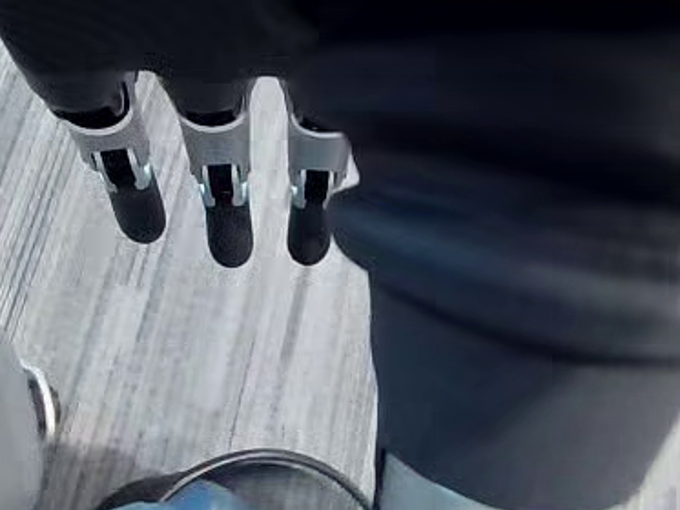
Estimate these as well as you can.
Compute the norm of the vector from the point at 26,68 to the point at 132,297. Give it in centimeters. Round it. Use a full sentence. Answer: The actual distance between the point at 26,68 and the point at 132,297 is close to 45 centimeters.
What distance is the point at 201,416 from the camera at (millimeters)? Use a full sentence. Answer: The camera is separated from the point at 201,416 by 514 millimeters.
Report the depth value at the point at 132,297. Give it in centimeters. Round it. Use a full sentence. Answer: The estimated depth of the point at 132,297 from the camera is 51 centimeters.
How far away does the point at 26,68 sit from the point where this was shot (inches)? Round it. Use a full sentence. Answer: The estimated depth of the point at 26,68 from the camera is 4 inches.
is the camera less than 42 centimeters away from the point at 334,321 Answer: No.
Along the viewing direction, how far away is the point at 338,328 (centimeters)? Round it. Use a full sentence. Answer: The point at 338,328 sits 61 centimeters from the camera.
